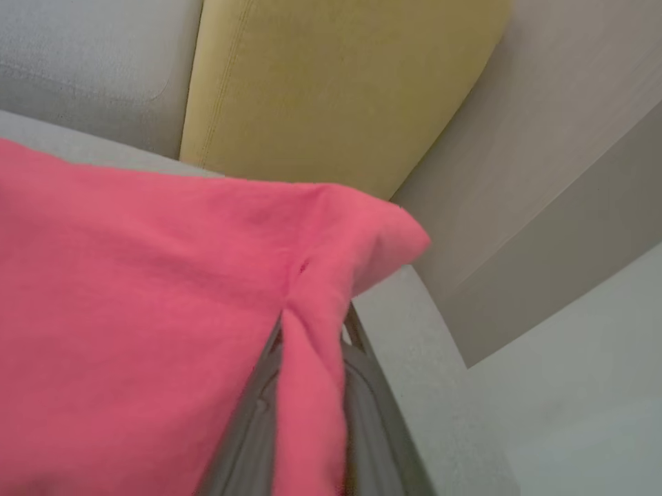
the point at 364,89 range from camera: 39.6 centimetres
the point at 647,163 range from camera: 31.8 centimetres
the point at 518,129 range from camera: 40.4 centimetres
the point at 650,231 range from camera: 35.9 centimetres
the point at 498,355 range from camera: 44.1 centimetres
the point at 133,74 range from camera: 44.5 centimetres
